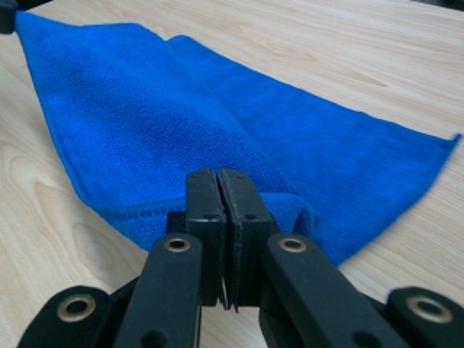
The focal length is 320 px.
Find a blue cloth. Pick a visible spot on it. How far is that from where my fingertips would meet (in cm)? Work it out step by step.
Where the fingertips would meet: at (212, 192), depth ≈ 11.2 cm
Blue cloth: at (338, 179), depth ≈ 21.8 cm
Forward = object depth − fingertip depth = 21.8 − 11.2 = 10.6 cm
Right of the fingertips ≈ 9.6 cm
Down from the fingertips ≈ -0.3 cm
Distance = √(forward² + right² + down²) = √(10.6² + 9.6² + (-0.3)²) = 14.3 cm
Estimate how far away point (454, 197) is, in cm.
20.3
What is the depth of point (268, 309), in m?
0.071
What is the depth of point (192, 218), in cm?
7.6
